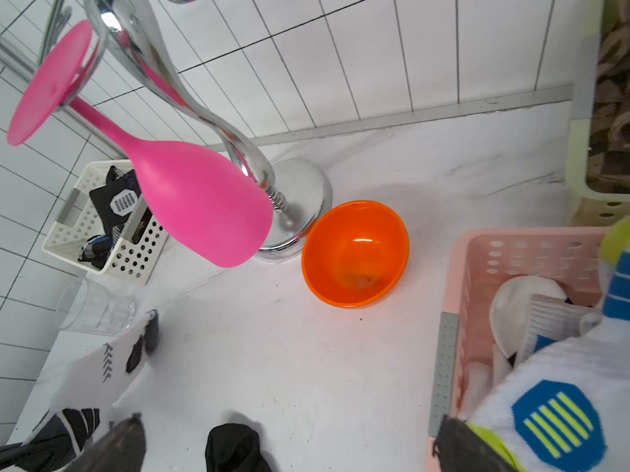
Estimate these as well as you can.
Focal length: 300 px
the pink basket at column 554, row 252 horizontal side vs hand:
right
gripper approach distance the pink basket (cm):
14.4
